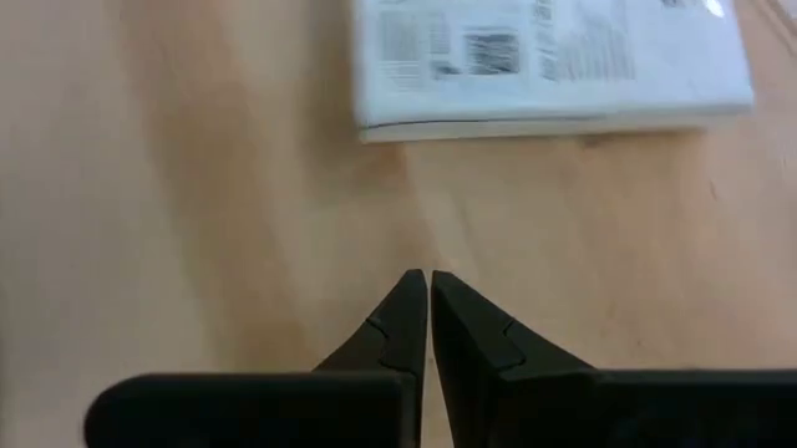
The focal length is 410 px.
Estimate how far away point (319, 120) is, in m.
0.135
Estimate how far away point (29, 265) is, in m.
0.128
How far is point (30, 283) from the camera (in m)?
0.127
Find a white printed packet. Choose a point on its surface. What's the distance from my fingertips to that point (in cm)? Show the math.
Where the fingertips would meet: pixel (437, 293), depth ≈ 10.9 cm
White printed packet: pixel (477, 67), depth ≈ 11.0 cm
Ahead = object depth - fingertip depth = 11.0 - 10.9 = 0.1 cm
Right of the fingertips ≈ 1.1 cm
Down from the fingertips ≈ -6.1 cm
Straight-line distance = √(ahead² + right² + down²) = √(0.1² + 1.1² + (-6.1)²) = 6.2 cm
